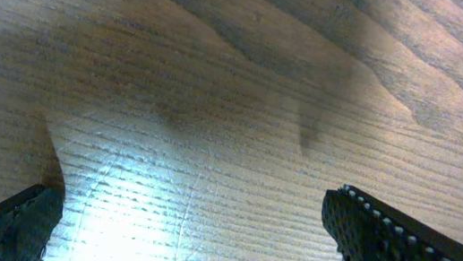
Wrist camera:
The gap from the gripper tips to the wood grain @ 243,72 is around five centimetres.
